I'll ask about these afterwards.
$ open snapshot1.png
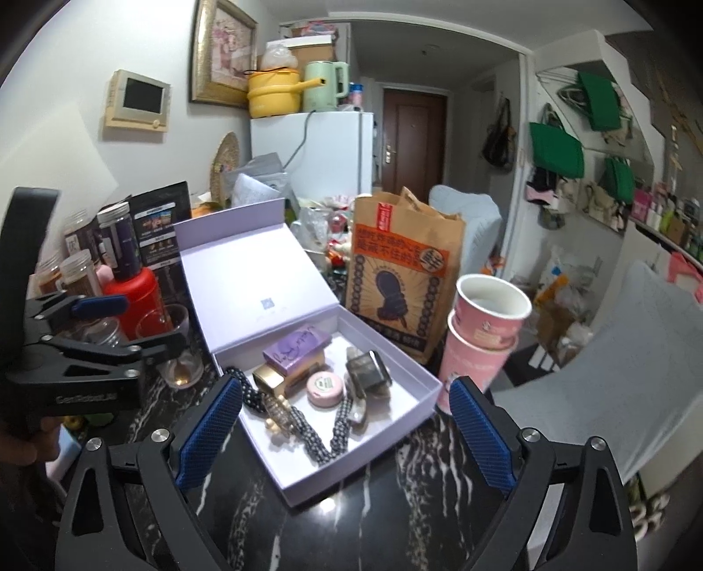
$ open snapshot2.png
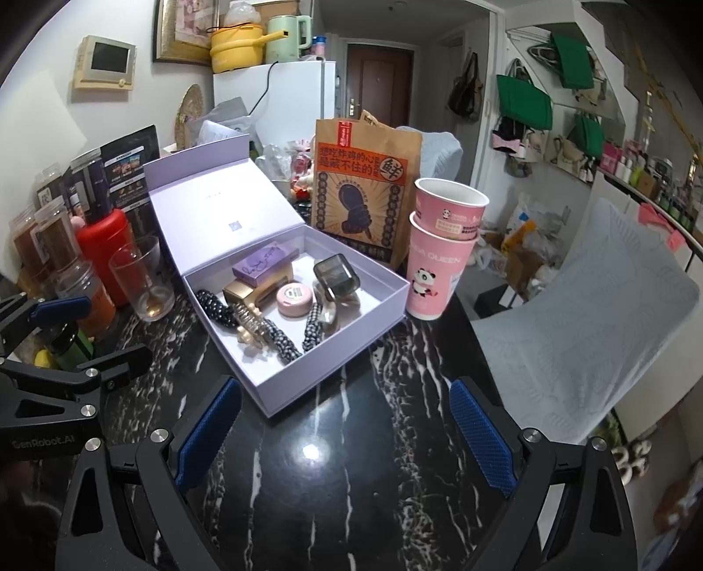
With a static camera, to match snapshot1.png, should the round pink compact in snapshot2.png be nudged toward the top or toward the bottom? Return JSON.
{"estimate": "toward the bottom"}
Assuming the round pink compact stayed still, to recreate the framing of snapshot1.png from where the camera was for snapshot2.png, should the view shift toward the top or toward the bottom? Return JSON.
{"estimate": "toward the top"}
